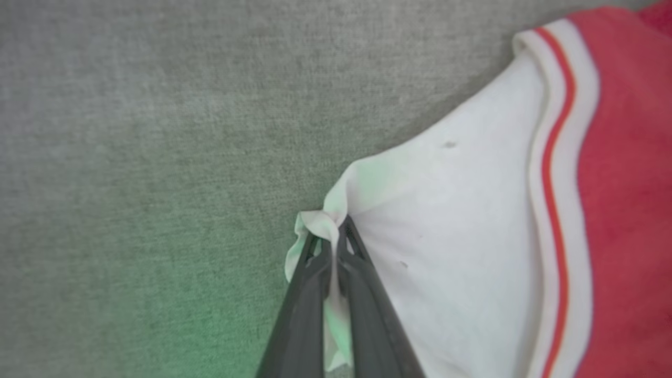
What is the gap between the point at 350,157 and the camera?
8.8cm

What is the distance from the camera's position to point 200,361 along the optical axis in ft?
0.31

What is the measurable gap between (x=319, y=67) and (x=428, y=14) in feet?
0.14

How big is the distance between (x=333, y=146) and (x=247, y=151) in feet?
0.09

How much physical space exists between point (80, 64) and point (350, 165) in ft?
0.30

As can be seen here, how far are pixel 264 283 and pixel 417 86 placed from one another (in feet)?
0.28

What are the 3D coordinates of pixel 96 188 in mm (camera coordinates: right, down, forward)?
(-77, 1, 82)

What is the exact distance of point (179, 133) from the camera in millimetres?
82

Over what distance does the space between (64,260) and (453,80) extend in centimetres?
14.8

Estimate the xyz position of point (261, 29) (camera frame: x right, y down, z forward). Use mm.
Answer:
(-23, -49, 81)

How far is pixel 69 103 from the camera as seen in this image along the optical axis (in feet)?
0.26

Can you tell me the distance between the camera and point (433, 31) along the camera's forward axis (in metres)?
0.09

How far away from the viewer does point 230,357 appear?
0.10 meters

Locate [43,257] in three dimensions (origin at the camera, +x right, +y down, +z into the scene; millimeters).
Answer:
(-100, 25, 84)

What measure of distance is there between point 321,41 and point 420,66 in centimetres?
3.5

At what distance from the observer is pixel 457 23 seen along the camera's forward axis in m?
0.09

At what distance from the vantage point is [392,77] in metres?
0.09

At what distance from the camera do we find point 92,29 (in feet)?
0.25
